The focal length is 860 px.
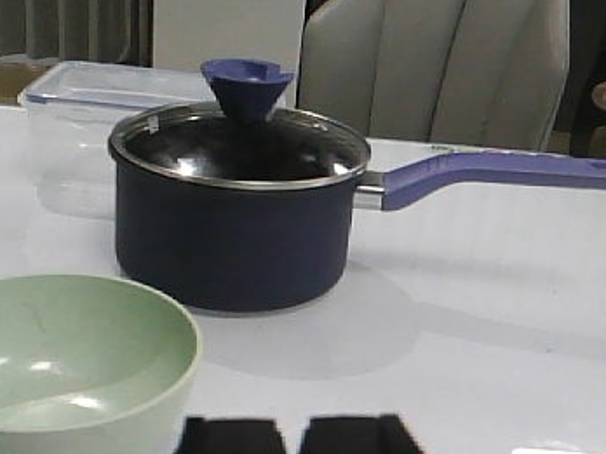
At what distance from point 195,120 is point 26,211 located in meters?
0.17

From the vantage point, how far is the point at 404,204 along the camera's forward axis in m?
0.58

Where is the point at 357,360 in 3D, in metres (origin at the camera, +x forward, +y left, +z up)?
(0.507, -0.032, -0.080)

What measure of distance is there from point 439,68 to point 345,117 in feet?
0.63

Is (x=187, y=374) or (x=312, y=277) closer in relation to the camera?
(x=187, y=374)

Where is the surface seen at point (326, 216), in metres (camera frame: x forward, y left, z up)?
(0.539, -0.015, 0.007)

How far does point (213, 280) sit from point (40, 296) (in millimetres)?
117

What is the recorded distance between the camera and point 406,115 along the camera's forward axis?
5.256ft

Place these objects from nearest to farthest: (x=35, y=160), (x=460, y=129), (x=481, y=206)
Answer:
(x=35, y=160) < (x=481, y=206) < (x=460, y=129)

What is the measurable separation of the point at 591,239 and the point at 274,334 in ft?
1.12

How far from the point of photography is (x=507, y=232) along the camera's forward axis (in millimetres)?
728

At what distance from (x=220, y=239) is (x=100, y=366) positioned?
0.11 m

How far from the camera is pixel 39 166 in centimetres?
71.7

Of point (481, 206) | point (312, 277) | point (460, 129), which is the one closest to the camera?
point (312, 277)

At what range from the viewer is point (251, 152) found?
21.47 inches

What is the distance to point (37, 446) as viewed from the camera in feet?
1.08

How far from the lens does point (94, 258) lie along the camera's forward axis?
0.59 m

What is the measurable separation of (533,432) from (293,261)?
0.17 metres

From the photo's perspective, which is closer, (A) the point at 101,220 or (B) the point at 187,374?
(B) the point at 187,374

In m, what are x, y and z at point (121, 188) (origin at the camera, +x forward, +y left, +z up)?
(0.547, 0.117, 0.025)

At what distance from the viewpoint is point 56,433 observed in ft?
1.07

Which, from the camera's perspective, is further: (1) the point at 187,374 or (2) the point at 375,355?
(2) the point at 375,355

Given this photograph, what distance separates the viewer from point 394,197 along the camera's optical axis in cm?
57.6
